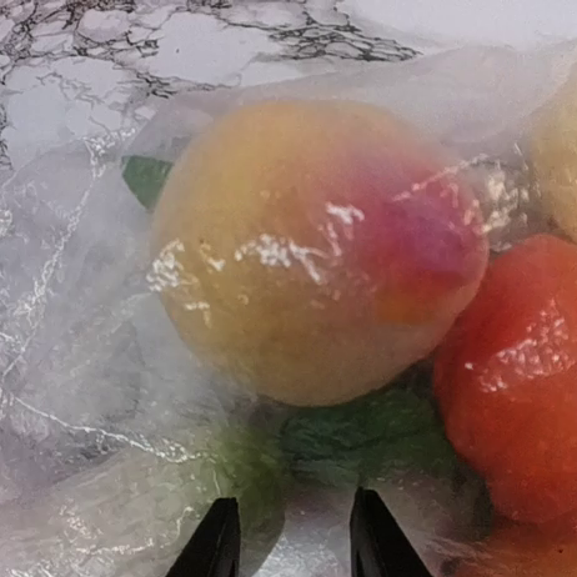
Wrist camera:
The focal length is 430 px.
Considering only the image's vertical axis, the way the orange-yellow fruit at pixel (321, 250) lies from the orange toy fruit at pixel (565, 371) is up.
To line up with the orange toy fruit at pixel (565, 371), the gripper should sidestep right.
direction to move the orange toy fruit at pixel (565, 371) to reach the orange-yellow fruit at pixel (321, 250), left or right: left
